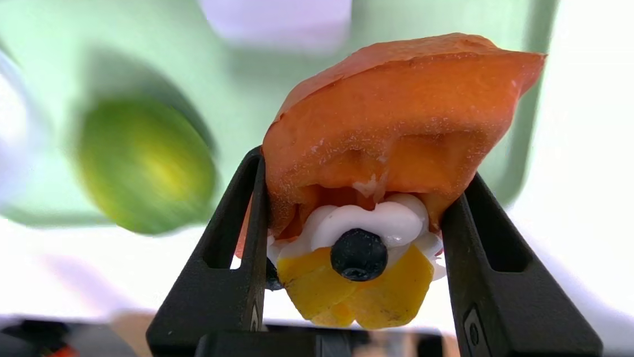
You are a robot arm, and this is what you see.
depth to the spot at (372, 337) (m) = 0.33
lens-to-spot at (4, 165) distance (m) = 0.21
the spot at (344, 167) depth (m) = 0.10
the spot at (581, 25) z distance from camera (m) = 0.15
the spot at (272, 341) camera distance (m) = 0.06
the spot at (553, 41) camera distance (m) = 0.16
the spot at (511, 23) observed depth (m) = 0.15
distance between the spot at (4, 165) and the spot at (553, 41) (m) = 0.29
